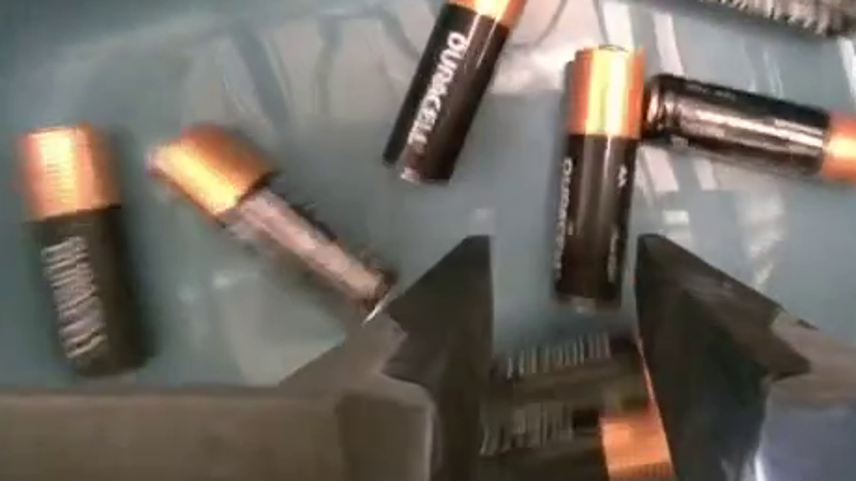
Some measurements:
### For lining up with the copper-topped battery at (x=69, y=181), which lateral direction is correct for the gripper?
left

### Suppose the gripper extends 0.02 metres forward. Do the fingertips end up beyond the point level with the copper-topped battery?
yes

